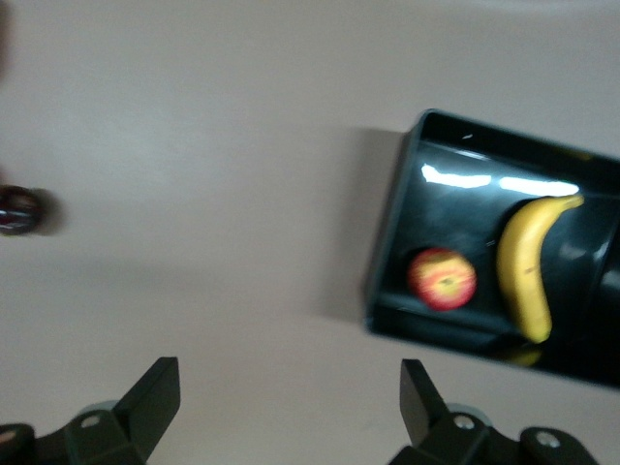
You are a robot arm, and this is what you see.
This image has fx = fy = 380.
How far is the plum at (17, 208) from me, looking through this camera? The camera is 432 mm from the plum at (17, 208).
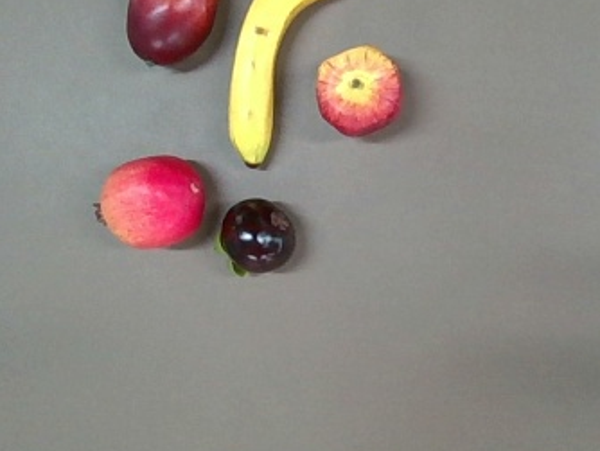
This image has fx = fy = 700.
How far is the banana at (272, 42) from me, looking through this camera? The camera is 562 mm from the banana at (272, 42).
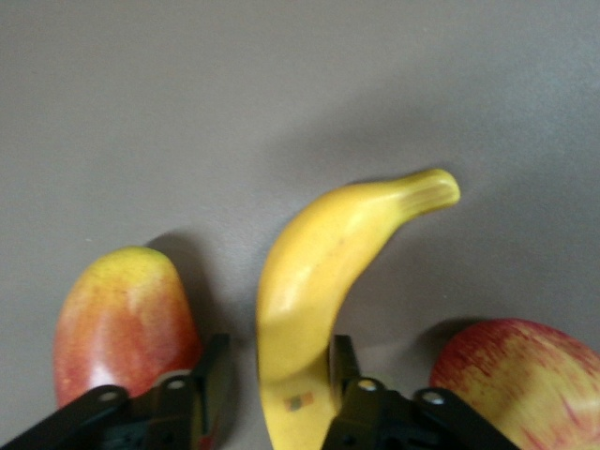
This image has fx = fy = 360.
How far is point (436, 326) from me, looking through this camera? The camera is 171 mm from point (436, 326).
